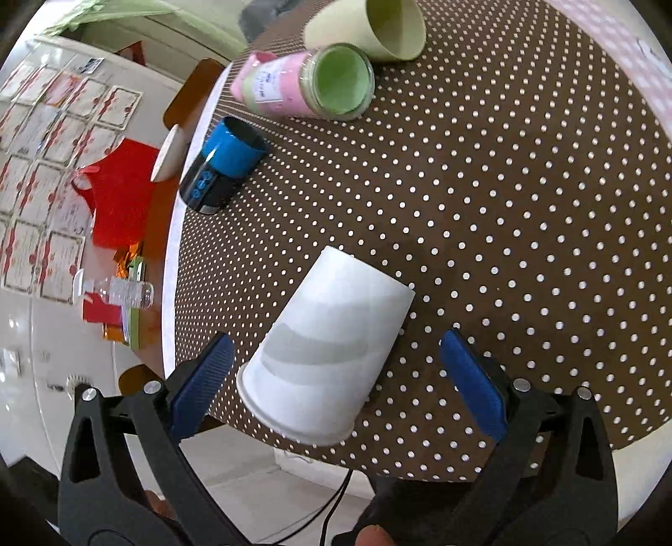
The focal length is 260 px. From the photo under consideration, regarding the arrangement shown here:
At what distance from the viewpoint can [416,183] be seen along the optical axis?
157 millimetres

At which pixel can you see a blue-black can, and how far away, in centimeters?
[222,167], 24.5 centimeters

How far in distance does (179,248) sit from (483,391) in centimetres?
46.6

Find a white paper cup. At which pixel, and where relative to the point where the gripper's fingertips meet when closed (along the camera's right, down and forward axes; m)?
(325, 350), offset (-0.006, 0.005, -0.016)

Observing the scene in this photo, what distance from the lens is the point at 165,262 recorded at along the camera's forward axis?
0.425 meters

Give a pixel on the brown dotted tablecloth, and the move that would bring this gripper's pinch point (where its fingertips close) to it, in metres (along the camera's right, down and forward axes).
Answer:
[504,209], offset (0.091, -0.064, -0.009)

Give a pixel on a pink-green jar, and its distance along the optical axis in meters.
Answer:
(311, 80), 0.154 meters

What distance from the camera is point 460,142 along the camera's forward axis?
0.141 m

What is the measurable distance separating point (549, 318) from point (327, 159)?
0.651ft

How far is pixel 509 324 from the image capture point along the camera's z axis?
0.355 feet

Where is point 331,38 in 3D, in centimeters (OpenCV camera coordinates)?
(-0.5, -19.0, 16.3)

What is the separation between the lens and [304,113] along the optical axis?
192 mm

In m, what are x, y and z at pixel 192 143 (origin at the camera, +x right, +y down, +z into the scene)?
(-0.336, -0.272, 0.493)

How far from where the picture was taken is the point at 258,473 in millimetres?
1043

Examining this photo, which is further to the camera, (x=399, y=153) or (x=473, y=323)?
(x=399, y=153)

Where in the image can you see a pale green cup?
(373, 25)

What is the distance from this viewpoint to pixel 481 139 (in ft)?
0.435

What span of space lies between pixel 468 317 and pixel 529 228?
0.192 ft

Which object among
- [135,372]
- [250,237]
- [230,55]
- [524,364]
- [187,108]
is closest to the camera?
[524,364]

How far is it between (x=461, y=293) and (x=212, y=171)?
26.0 centimetres

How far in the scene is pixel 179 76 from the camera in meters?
1.543

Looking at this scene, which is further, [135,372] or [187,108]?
[187,108]
